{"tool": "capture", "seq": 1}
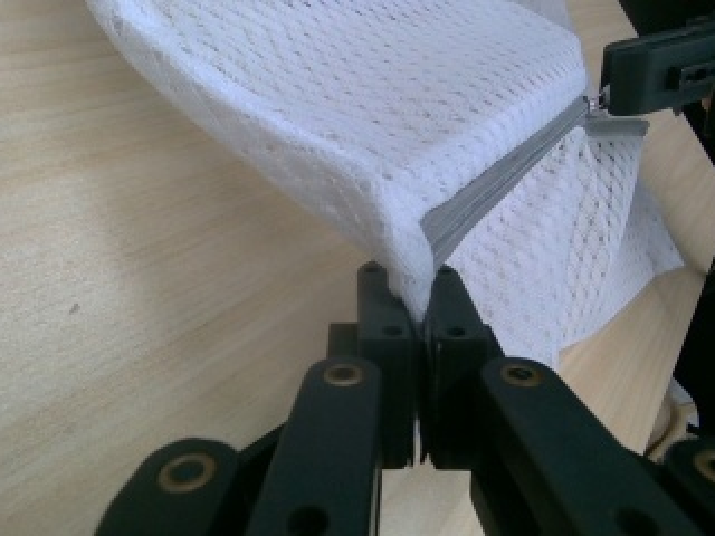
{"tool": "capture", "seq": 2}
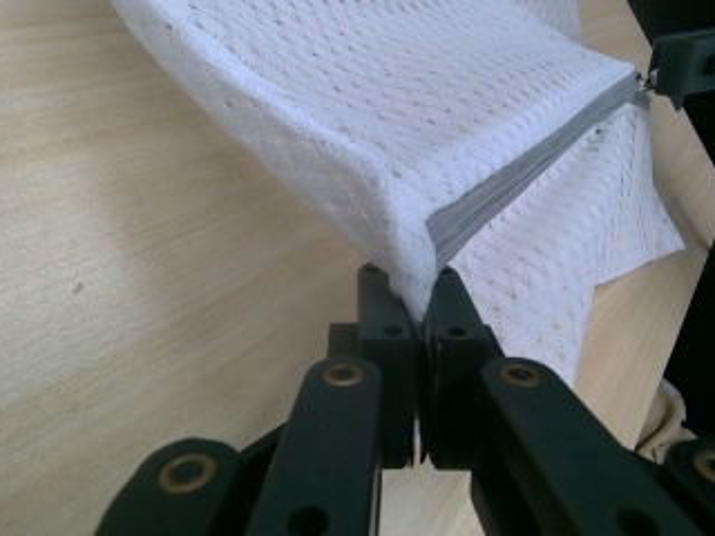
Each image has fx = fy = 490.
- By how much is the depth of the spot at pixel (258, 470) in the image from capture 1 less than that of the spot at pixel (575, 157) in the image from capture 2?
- 0.178 metres
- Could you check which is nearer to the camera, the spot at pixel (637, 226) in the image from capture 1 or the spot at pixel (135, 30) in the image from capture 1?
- The spot at pixel (135, 30) in the image from capture 1
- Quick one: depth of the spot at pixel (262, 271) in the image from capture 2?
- 0.132 metres
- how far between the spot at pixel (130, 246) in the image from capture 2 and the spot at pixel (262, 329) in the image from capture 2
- 0.038 metres
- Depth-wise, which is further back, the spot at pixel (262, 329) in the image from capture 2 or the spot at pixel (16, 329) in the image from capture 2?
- The spot at pixel (262, 329) in the image from capture 2
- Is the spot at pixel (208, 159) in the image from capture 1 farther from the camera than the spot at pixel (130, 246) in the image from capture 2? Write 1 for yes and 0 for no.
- 1
